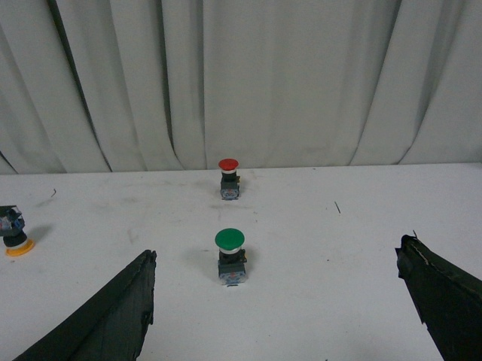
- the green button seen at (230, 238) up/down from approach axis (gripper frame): down: 18.0 centimetres
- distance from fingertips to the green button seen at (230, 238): 28.4 centimetres
